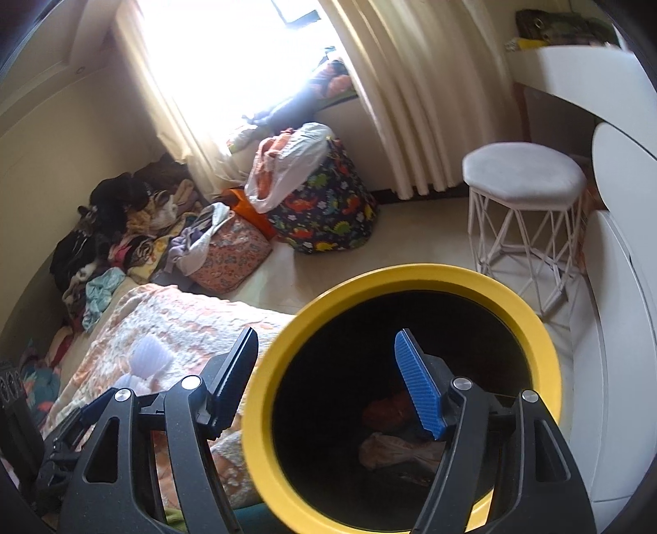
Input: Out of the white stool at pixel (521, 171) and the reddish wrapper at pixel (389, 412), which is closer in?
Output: The reddish wrapper.
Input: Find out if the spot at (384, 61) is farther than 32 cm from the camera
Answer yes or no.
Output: Yes.
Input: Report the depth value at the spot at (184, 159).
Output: 161 cm.
